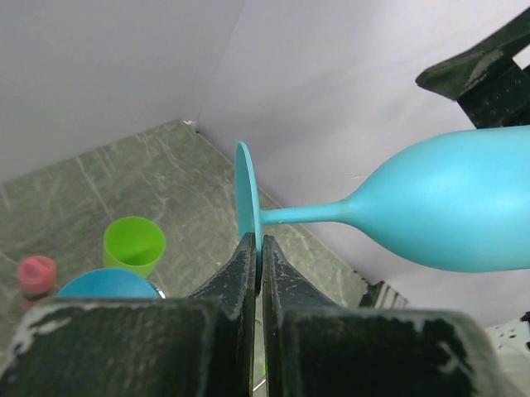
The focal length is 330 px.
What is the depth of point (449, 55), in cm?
59.2
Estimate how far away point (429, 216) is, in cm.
15.2
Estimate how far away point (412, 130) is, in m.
0.677
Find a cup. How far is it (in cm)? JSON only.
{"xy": [133, 240], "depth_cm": 50.5}
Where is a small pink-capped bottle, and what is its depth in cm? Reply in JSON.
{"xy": [37, 270], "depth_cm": 41.0}
